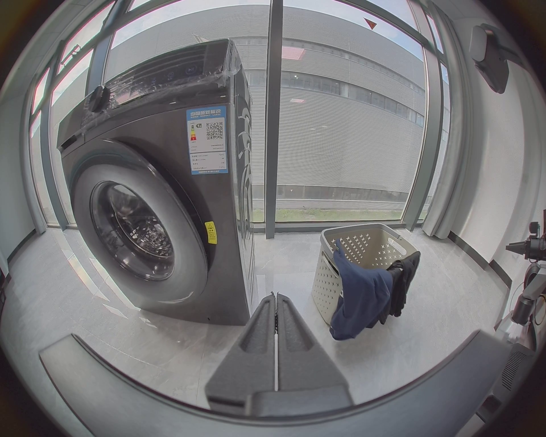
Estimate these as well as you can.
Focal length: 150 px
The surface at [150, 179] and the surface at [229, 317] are 0.509 m apart.
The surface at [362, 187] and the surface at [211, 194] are 1.249 m apart.
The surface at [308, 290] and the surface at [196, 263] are 0.608 m apart.
